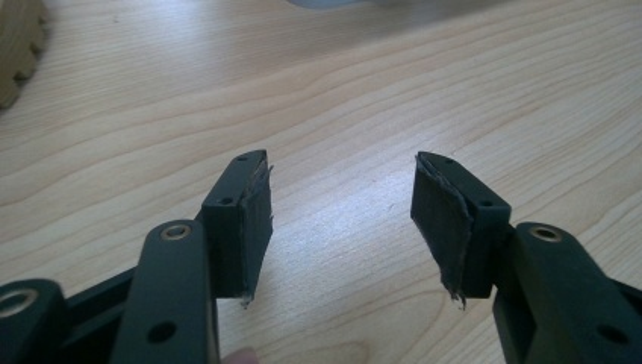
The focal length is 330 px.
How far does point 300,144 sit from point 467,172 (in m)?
0.09

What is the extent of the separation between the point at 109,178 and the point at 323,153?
0.09m

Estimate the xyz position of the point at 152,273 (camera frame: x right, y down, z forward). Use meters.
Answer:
(-0.032, 0.017, 0.062)

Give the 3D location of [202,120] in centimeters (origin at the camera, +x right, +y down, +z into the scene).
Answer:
(-5.8, -3.0, 16.0)

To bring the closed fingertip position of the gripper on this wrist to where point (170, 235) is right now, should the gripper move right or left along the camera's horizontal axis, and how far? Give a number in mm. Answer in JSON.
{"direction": "left", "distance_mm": 39}

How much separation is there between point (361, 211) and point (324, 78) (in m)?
0.08

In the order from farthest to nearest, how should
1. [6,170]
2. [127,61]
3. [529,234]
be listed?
[127,61]
[6,170]
[529,234]

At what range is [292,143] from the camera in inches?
6.35

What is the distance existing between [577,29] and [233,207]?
31.1cm

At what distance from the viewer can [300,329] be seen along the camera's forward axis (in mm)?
120

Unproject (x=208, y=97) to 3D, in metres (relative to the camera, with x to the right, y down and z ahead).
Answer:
(-0.058, -0.043, 0.168)

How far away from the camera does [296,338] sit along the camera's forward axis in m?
0.12

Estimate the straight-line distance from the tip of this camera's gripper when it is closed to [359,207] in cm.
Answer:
4.6

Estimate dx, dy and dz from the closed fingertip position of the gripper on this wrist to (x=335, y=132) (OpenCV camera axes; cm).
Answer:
(0.3, -2.1, 6.1)

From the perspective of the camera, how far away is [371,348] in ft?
0.40

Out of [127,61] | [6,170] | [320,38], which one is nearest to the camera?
[6,170]

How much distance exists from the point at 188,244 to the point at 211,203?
12 mm

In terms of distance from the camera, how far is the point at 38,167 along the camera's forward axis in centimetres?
13.6

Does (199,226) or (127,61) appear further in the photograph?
(127,61)

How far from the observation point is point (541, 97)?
0.679 feet

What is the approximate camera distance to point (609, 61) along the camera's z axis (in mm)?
239

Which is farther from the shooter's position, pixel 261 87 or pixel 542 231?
pixel 261 87

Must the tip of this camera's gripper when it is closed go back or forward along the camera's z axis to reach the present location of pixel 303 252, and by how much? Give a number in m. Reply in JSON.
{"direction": "forward", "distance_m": 0.028}

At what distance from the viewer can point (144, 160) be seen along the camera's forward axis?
0.14 meters

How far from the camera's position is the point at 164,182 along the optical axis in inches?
5.56

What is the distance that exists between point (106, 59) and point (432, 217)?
179 millimetres
